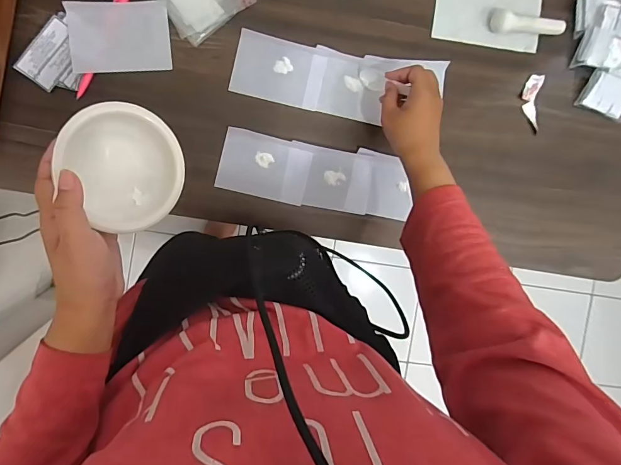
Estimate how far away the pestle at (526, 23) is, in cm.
50.6
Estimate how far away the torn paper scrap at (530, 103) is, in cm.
52.4
